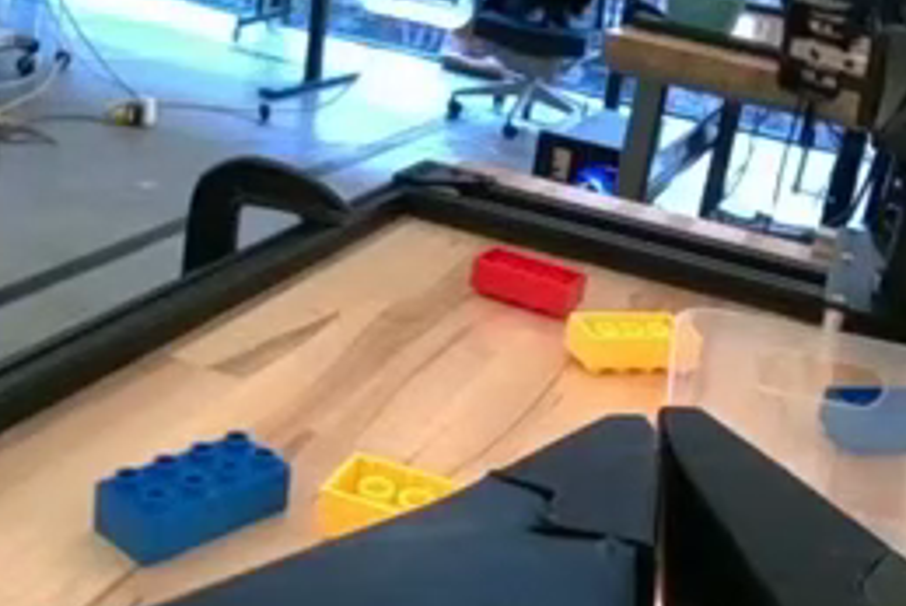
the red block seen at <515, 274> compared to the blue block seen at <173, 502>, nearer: The blue block
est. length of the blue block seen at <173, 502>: 6.9 centimeters
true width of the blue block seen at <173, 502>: 3.4 centimeters
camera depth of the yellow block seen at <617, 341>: 62.8 centimeters
